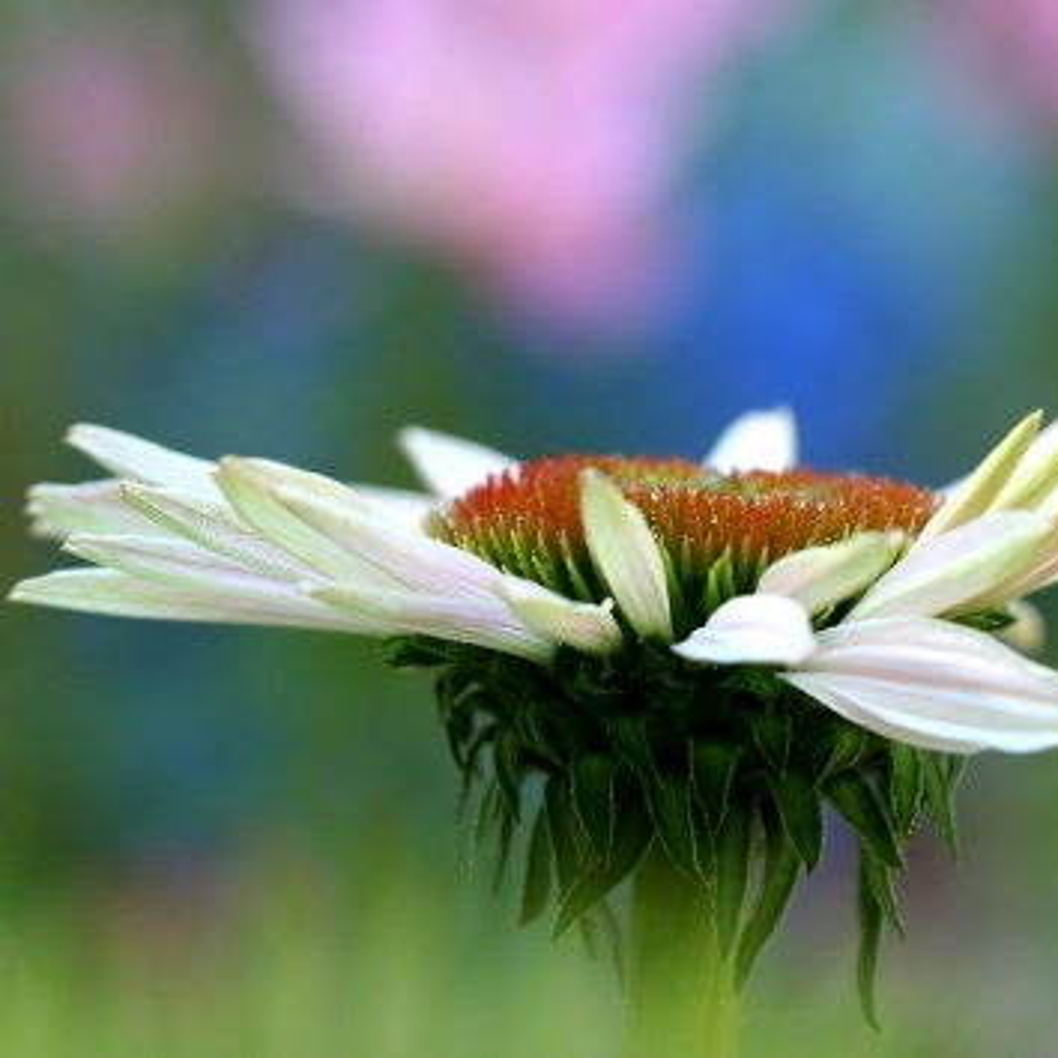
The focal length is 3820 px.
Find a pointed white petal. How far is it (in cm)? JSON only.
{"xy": [183, 602], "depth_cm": 22.7}
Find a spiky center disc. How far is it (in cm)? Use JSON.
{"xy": [676, 518], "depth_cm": 23.0}
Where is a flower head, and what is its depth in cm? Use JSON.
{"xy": [685, 617], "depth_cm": 22.2}
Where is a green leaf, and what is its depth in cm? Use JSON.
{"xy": [766, 898], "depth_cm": 21.0}
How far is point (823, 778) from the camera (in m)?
0.211
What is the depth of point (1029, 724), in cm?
19.2
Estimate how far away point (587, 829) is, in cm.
20.9
